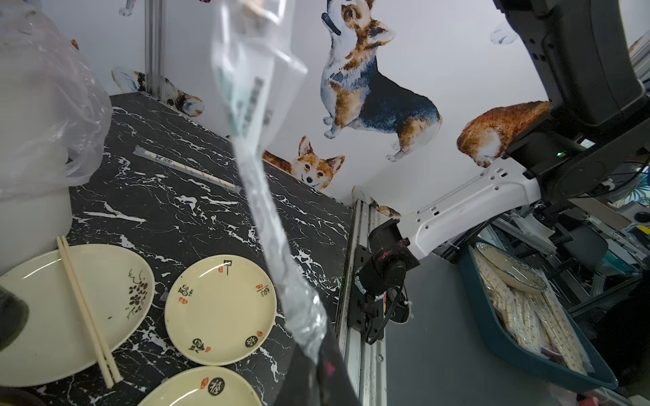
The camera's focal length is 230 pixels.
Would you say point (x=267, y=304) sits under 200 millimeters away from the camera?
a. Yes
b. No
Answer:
b
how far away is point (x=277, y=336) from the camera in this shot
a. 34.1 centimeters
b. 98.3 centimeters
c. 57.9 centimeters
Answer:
a
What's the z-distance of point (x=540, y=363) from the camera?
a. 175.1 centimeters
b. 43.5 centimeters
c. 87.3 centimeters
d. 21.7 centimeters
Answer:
b
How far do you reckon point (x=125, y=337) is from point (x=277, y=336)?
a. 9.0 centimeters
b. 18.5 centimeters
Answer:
b
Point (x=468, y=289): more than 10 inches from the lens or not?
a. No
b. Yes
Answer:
b
